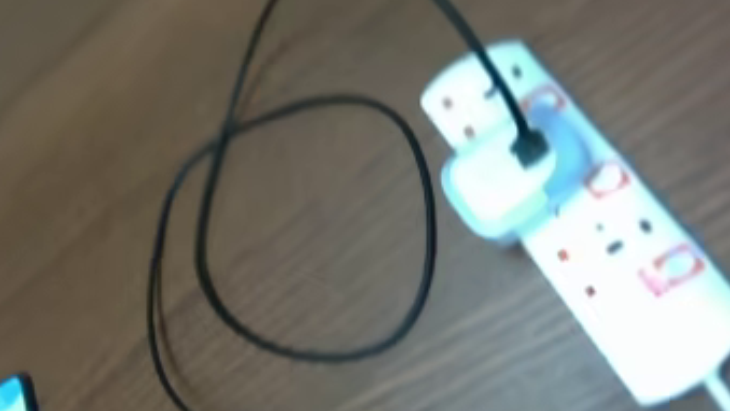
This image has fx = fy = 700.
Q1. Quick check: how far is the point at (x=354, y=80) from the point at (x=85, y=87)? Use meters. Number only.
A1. 0.248

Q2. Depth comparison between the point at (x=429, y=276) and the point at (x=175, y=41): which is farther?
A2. point at (x=175, y=41)

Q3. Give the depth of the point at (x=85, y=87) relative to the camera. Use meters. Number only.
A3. 0.569

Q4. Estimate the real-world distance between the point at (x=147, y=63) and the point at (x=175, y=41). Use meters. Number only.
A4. 0.029

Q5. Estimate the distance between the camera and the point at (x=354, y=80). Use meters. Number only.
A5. 0.466

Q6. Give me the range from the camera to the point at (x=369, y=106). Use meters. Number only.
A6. 0.457

